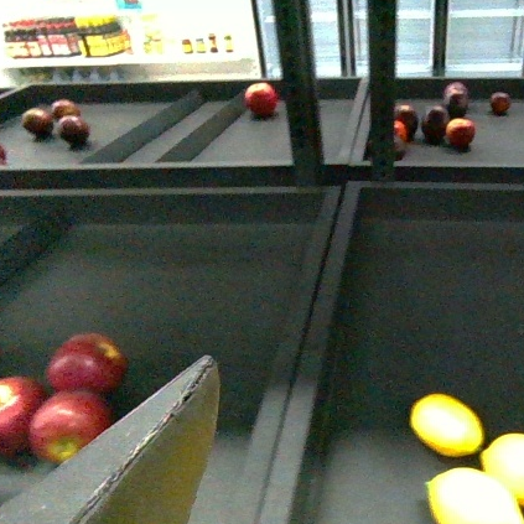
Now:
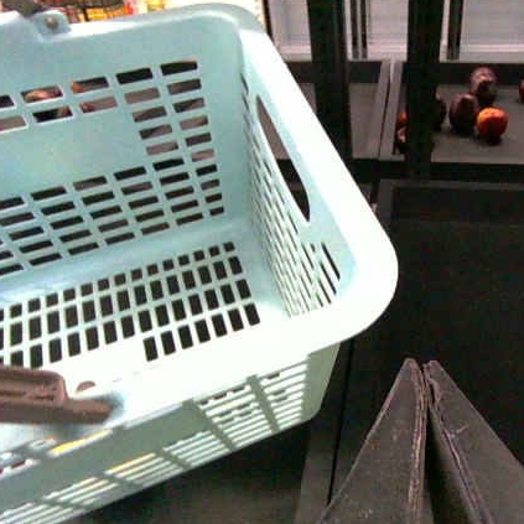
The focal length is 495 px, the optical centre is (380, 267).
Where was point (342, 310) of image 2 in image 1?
moved
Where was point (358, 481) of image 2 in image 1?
on the gripper
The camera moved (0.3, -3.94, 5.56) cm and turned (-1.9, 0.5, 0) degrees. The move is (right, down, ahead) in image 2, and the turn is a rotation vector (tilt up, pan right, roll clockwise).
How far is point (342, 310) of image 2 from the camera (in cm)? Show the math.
In image 1: it moved, so can't triangulate
Estimated depth ≈ 19.7 cm
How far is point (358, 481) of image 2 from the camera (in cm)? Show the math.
In image 1: it moves with the camera, so can't triangulate
Estimated depth ≈ 6.7 cm
